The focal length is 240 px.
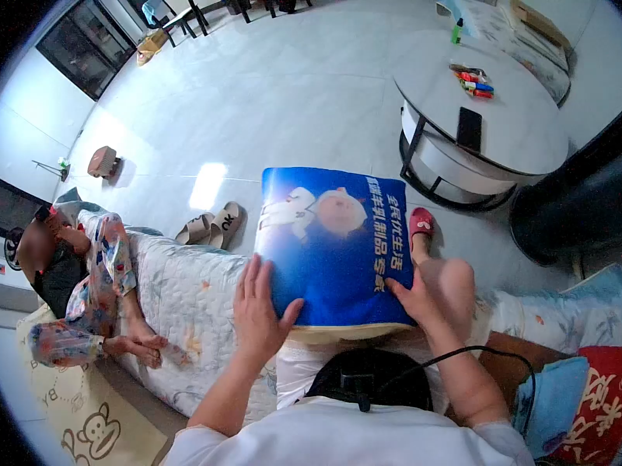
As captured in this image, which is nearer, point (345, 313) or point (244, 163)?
point (345, 313)

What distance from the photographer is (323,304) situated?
0.344 metres

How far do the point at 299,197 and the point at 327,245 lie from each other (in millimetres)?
105

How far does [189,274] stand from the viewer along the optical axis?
60.5cm

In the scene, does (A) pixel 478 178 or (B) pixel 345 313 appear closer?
(B) pixel 345 313

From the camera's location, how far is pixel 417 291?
372 millimetres

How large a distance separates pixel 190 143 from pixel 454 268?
4.671 feet

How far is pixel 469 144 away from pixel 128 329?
3.962ft

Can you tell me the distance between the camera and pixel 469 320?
40.0cm

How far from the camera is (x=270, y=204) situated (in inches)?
17.33

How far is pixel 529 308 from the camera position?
405mm

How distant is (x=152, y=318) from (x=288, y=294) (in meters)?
0.590

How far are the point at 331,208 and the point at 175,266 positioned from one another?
0.508 metres

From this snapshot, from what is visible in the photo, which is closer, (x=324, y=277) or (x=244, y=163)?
(x=324, y=277)

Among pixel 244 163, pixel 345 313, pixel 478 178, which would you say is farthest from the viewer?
pixel 244 163

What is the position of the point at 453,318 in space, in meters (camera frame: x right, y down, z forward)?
(0.288, 0.176, 0.401)

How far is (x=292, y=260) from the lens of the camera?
365 millimetres

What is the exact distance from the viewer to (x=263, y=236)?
0.406 metres

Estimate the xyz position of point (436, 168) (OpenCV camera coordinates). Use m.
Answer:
(0.444, -0.237, 0.748)

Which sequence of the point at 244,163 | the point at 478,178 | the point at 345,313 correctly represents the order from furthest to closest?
the point at 244,163, the point at 478,178, the point at 345,313

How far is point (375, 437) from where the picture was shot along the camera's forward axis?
0.170 meters

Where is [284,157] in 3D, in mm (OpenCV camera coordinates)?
(-128, -359, 1098)

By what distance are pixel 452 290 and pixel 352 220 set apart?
0.853 ft
